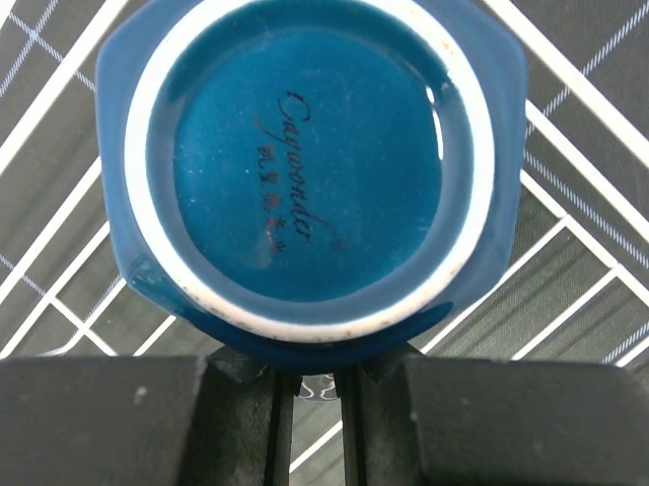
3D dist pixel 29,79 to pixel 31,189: 2.1 in
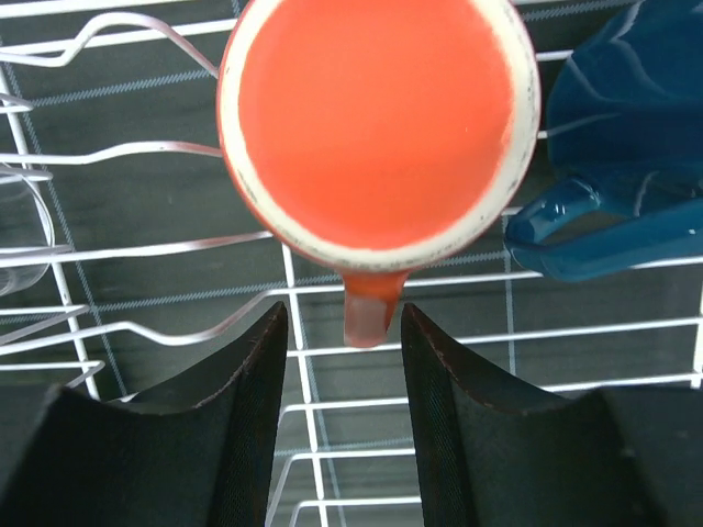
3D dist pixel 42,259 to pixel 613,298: 10.6 in
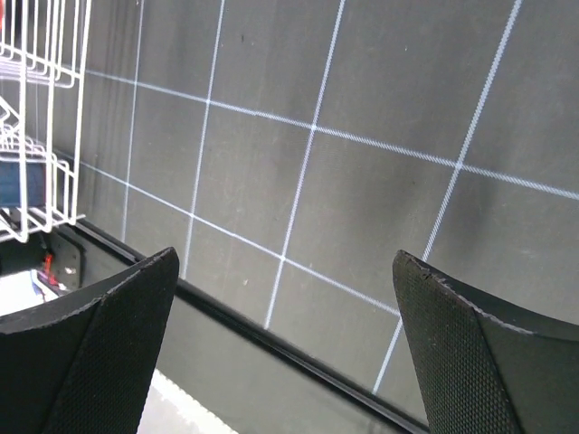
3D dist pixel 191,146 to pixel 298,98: 4.8 in
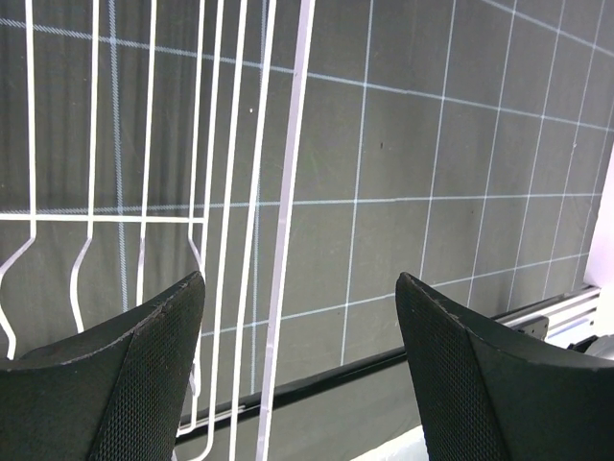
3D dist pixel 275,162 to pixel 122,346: 9.9 in
